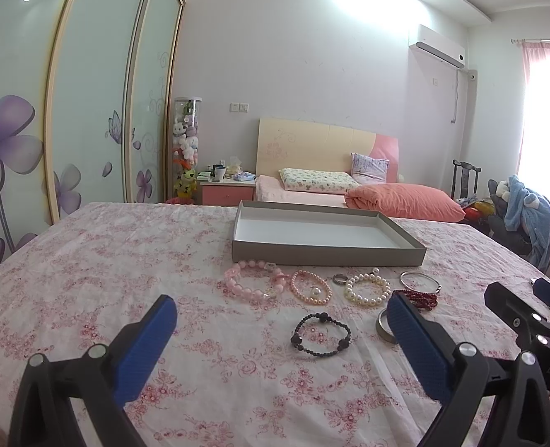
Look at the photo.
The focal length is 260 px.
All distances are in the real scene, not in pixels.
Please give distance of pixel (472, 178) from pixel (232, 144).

Just about 2.713 m.

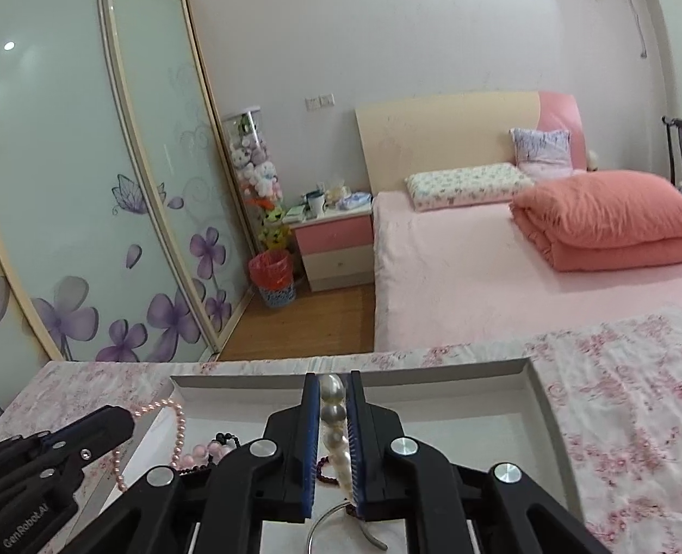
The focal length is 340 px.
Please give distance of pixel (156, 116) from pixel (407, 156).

Just about 1.420 m.

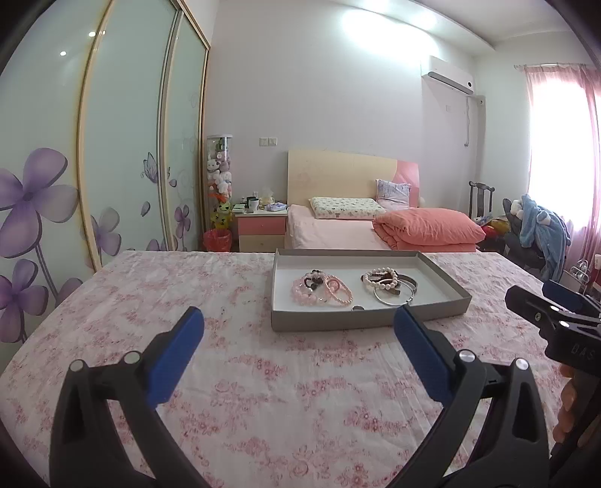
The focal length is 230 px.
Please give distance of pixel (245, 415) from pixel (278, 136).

Just about 2.313 m.

